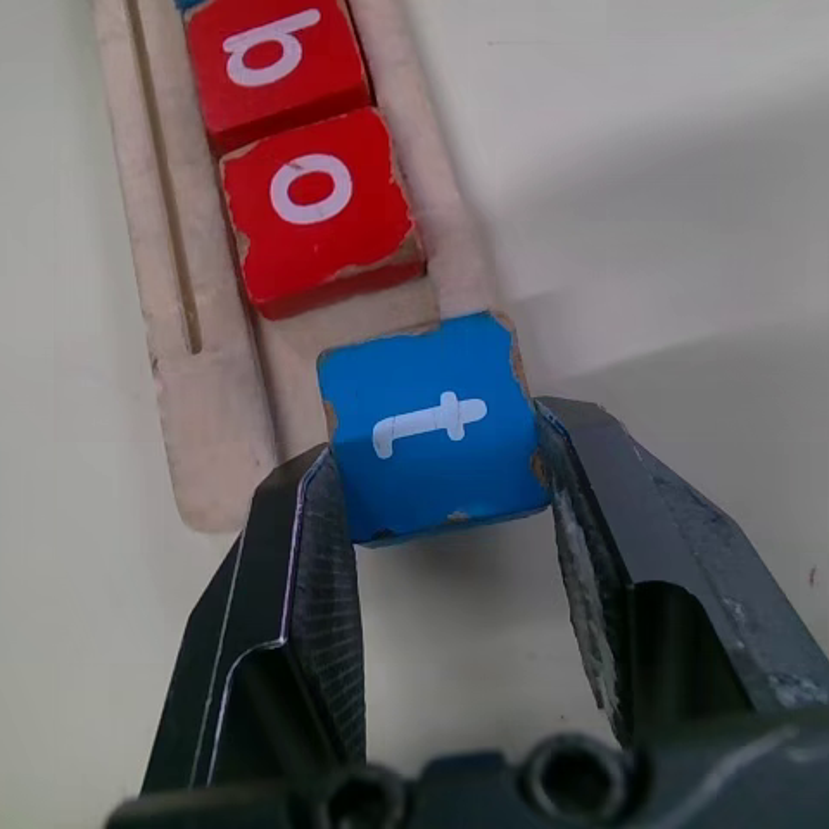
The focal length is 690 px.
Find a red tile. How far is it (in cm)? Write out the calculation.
Location: (318, 202)
Opposite edges: (293, 130), (342, 296)
Span in pixels = √((342 − 293)² + (296 − 130)²) = 173 px
Real span ≈ 3.0 cm
Distance = focal length × real span / span in pixels = 690 × 3.0 / 173 = 12.0 cm
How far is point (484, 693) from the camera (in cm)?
9.8
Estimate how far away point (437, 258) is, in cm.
11.6
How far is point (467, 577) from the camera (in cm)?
10.4
